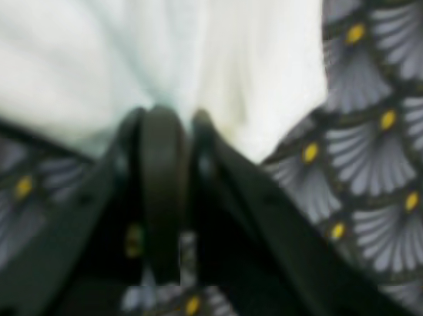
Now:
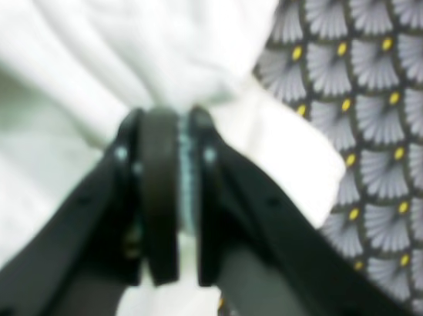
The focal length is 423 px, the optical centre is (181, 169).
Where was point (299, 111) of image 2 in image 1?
hidden
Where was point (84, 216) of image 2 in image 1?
on the gripper
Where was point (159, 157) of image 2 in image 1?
moved
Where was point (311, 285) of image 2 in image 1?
on the gripper
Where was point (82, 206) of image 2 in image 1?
on the gripper
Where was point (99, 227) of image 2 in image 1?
on the gripper
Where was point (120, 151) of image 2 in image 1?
moved
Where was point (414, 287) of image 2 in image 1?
out of view
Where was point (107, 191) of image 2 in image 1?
on the gripper
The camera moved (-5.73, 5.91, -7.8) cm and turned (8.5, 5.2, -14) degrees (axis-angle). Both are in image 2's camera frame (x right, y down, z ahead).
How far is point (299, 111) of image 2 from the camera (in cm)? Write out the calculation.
In image 1: hidden, so can't triangulate
Depth: about 20.5 cm
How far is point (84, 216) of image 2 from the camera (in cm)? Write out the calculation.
In image 1: it moves with the camera, so can't triangulate
Depth: about 8.0 cm
